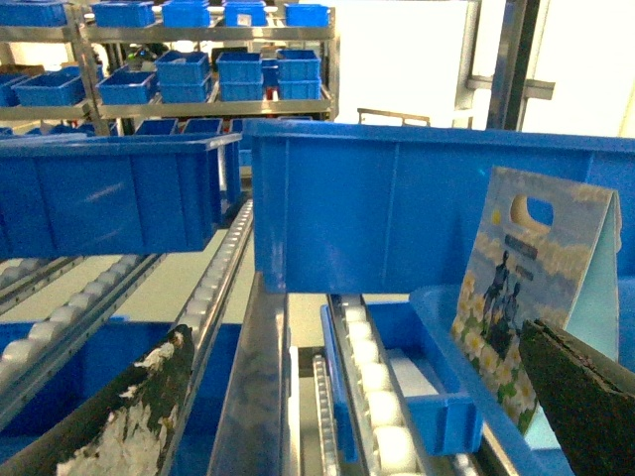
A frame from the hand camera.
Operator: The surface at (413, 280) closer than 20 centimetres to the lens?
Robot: no
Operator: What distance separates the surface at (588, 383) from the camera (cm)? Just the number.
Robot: 7.8
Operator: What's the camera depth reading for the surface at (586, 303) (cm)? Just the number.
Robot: 21.1
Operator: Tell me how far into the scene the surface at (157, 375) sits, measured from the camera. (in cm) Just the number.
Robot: 7.9
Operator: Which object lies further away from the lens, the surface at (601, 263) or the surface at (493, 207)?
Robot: surface at (493, 207)
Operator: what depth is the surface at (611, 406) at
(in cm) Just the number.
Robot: 7.3
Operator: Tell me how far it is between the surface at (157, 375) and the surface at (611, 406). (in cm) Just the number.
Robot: 8.6
